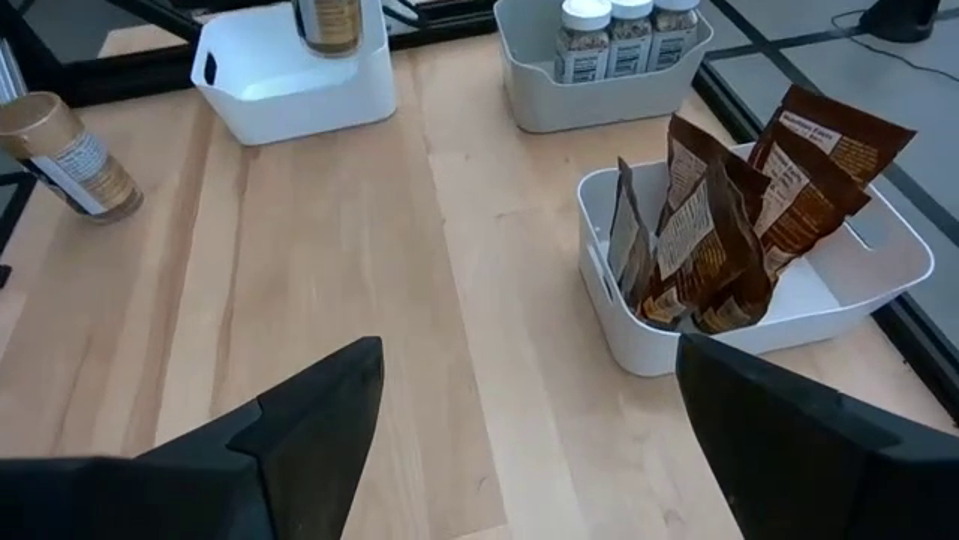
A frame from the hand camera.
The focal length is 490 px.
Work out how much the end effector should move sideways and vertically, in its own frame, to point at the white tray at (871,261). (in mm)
Move 257 millimetres right and 53 millimetres down.
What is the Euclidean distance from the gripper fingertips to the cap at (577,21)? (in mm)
415 millimetres, roughly.
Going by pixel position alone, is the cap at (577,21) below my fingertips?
No.
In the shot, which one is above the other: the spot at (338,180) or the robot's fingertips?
In the shot, the spot at (338,180) is above the robot's fingertips.
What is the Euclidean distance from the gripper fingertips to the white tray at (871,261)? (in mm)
340 millimetres, roughly.
